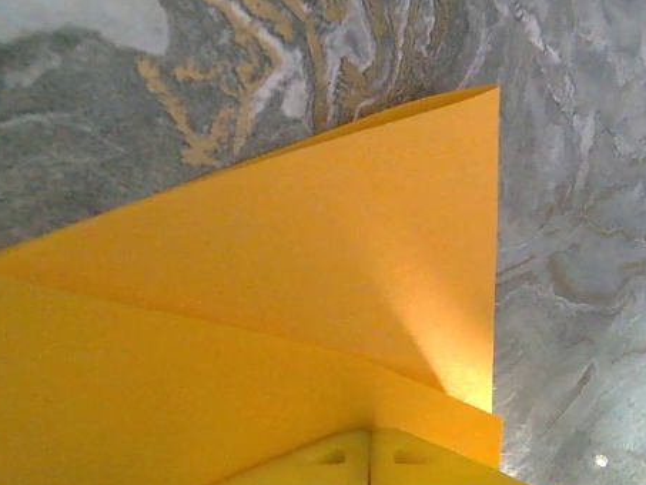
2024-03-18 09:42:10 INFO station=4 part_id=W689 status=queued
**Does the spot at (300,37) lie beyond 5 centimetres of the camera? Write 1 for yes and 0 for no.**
1

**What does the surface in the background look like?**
It is a grey, stone-like surface with a marbled pattern of pale and tan veins.

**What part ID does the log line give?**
W689

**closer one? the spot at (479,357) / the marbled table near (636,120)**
spot at (479,357)

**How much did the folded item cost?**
I can't tell what it cost from the photo.

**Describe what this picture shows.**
A folded orange-yellow sheet of paper or cloth lies on a grey marbled surface, with the yellow tips of a gripper at the bottom edge.

